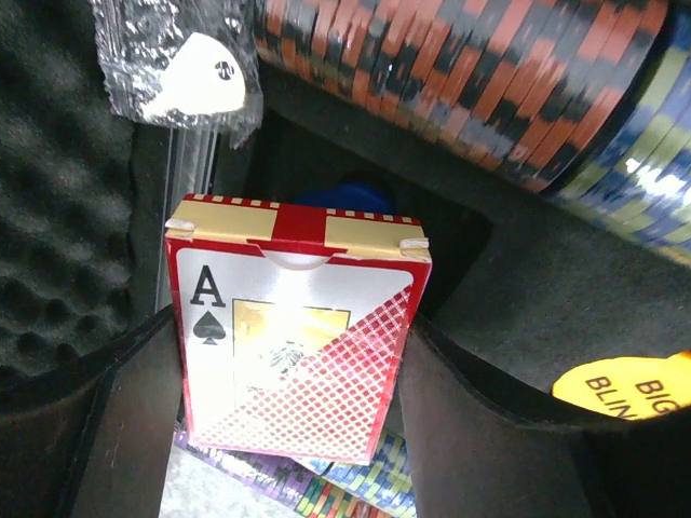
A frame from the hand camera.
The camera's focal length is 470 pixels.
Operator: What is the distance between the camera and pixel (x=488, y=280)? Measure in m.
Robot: Around 0.127 metres.
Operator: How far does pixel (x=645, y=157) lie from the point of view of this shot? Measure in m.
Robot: Pixel (x=645, y=157) sits about 0.081 metres away.
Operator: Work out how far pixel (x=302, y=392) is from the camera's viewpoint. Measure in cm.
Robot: It's roughly 14.3 centimetres from the lens.
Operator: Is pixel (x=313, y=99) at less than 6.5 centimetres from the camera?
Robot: no
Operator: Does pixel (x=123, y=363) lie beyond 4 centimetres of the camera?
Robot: yes
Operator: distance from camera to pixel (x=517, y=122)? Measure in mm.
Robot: The depth is 85 millimetres.
